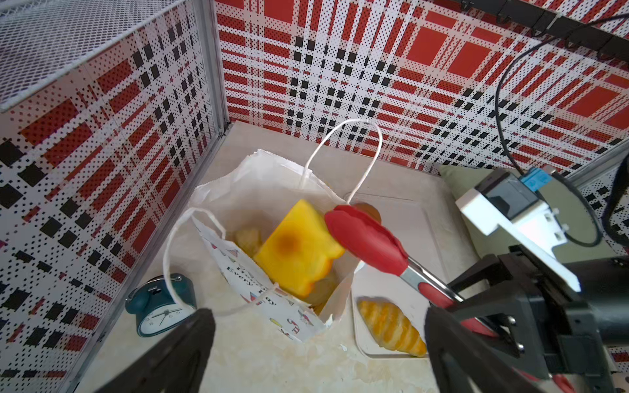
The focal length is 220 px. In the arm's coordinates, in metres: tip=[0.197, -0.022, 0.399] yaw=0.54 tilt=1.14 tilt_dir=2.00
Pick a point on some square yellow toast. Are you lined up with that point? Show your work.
Square yellow toast: pixel (299, 252)
Spot straight below the gripper: (268, 363)
Gap right in the image: about 0.009 m
Gap up in the image: about 0.083 m
Image right, in the arm's axes = (cos(yaw), sin(yaw)) = (cos(0.54), sin(0.54)) = (0.858, 0.514)
Image up, in the arm's axes = (-sin(yaw), cos(yaw)) = (-0.514, 0.858)
Move = gap right * image right + gap up * image up = 0.009 * (0.858, 0.514) + 0.083 * (-0.514, 0.858) = (-0.035, 0.076) m
Goal = tip + move = (0.197, -0.022) + (-0.035, 0.076) = (0.162, 0.054) m
Distance to move = sqrt((-0.035)^2 + 0.076^2) = 0.084 m
Lined up (within 0.02 m)? 0.084 >= 0.02, so no
